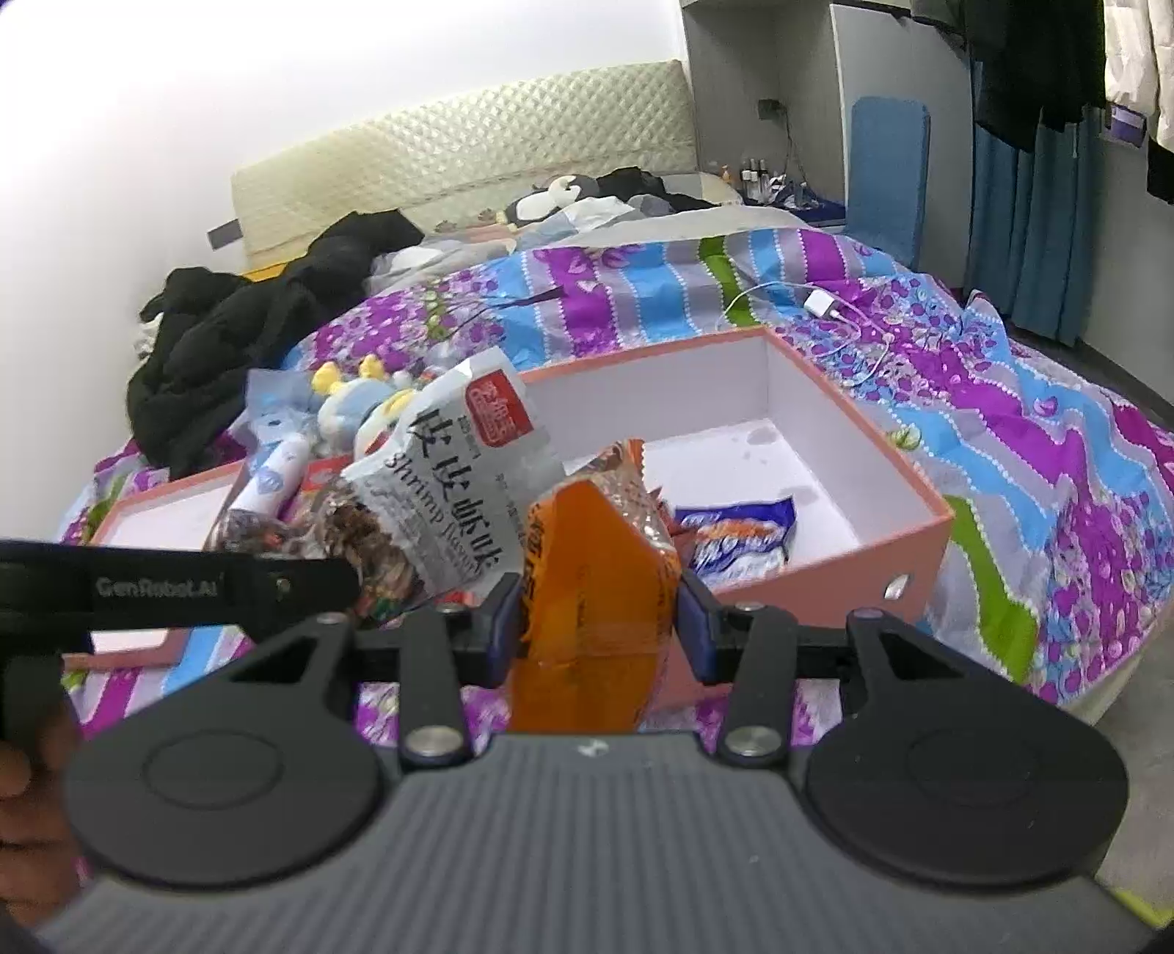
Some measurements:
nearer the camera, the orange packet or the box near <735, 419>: the orange packet
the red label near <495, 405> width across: 26 mm
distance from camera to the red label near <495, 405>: 251 mm
